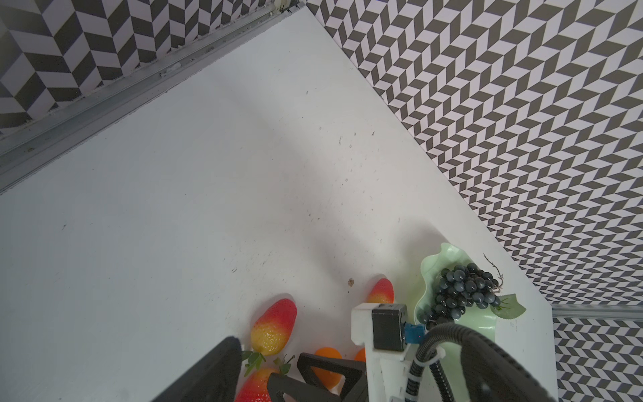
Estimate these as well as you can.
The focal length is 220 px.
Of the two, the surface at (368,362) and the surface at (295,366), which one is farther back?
Given the surface at (368,362) and the surface at (295,366), the farther one from the lens is the surface at (295,366).
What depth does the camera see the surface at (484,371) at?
From where the picture was taken, the surface at (484,371) is about 3.0 inches away.
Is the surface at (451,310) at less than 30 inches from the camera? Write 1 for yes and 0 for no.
1
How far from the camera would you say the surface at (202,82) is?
From where the picture was taken, the surface at (202,82) is about 11.7 inches away.
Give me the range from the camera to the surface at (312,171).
The scene depth at the surface at (312,171) is 14.0 inches.
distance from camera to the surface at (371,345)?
From where the picture was taken, the surface at (371,345) is about 7.3 inches away.
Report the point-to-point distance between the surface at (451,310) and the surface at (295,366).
Straight-line distance, the surface at (451,310) to the surface at (295,366): 10.7 inches.
